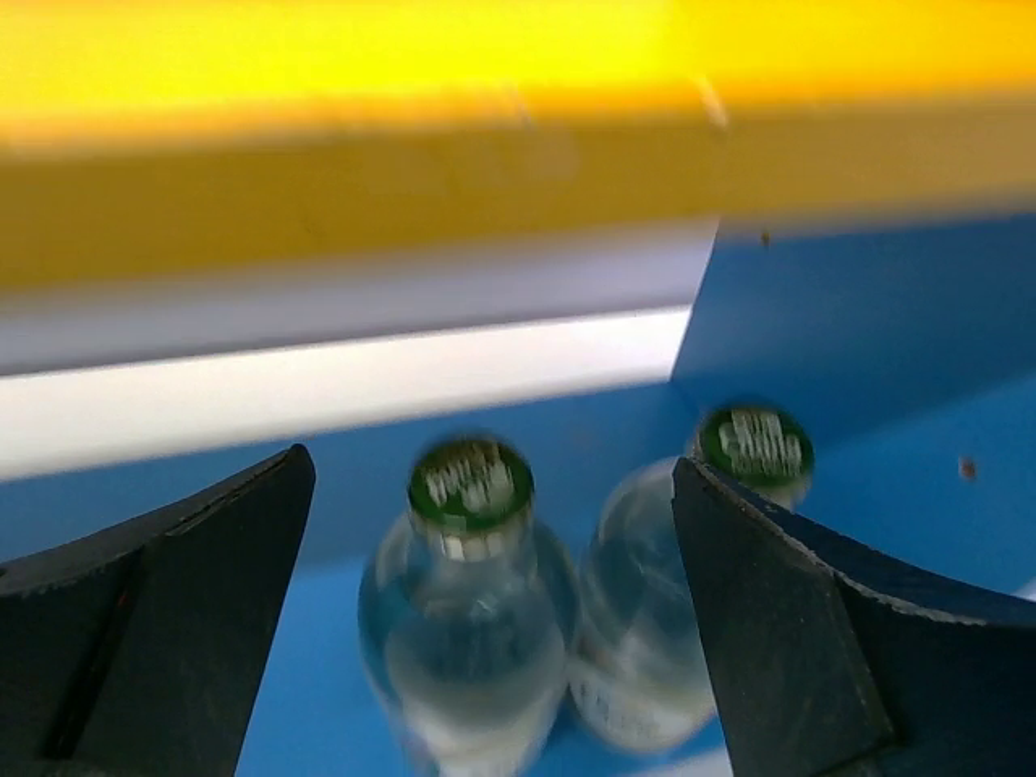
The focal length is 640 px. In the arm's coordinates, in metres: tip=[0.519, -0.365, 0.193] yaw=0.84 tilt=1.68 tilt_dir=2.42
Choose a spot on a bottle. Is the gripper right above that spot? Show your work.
Bottle: at (470, 598)
Where the gripper would land: (490, 467)
Gap right in the image ≈ -0.003 m
Gap up in the image ≈ -0.023 m
Image right, in the arm's axes = (cos(yaw), sin(yaw)) = (cos(0.84), sin(0.84)) = (0.667, 0.745)
Image up, in the arm's axes = (-sin(yaw), cos(yaw)) = (-0.745, 0.667)
Move = gap right × image right + gap up × image up = -0.003 × (0.667, 0.745) + (-0.023) × (-0.745, 0.667) = (0.015, -0.018) m
New position = tip + move = (0.519, -0.365) + (0.015, -0.018) = (0.534, -0.383) m
Distance to move = √(0.015² + (-0.018)²) = 0.023 m
Lined up (within 0.02 m)? 0.023 ≥ 0.02, so no
